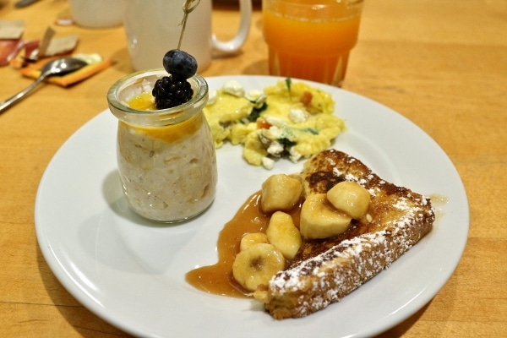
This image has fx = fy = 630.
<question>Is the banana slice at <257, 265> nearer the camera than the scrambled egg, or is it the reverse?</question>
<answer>the banana slice</answer>
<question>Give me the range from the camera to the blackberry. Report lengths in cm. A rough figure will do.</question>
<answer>approx. 35 centimeters</answer>
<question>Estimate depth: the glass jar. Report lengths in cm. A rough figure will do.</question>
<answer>approx. 36 centimeters</answer>
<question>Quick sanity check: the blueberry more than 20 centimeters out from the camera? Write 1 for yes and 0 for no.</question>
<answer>1</answer>
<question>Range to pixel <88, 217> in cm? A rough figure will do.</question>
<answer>approx. 37 centimeters</answer>
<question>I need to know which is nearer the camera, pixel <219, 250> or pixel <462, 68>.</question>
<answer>pixel <219, 250></answer>
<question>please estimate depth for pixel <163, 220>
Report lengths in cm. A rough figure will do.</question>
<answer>approx. 38 centimeters</answer>
